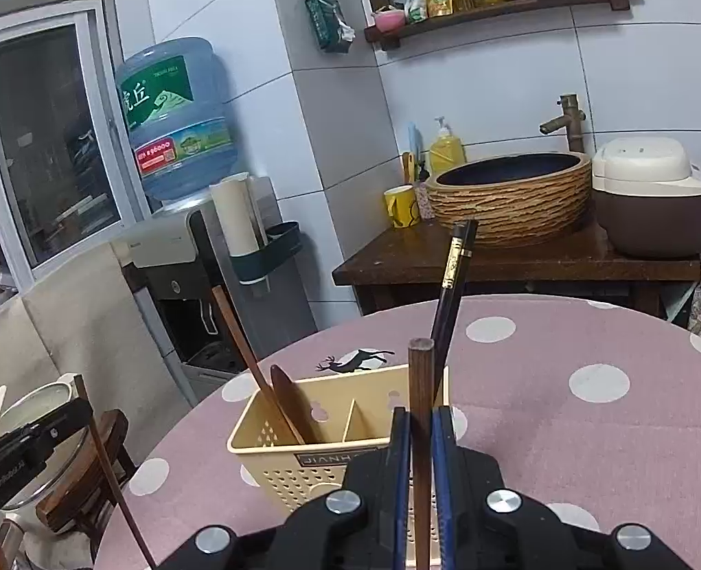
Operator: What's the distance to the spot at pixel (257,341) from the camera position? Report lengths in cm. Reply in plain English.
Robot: The spot at pixel (257,341) has a depth from the camera of 102.5 cm.
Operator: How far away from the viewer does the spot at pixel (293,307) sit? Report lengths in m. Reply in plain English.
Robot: Looking through the camera, the spot at pixel (293,307) is about 1.139 m away.
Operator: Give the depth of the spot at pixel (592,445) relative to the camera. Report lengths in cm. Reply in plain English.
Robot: From the viewpoint of this photo, the spot at pixel (592,445) is 32.7 cm away.
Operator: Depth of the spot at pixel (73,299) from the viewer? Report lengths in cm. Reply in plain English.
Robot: The distance from the camera to the spot at pixel (73,299) is 92.2 cm.
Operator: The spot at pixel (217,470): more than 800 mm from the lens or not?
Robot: no
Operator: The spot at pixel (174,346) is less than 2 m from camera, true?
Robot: yes
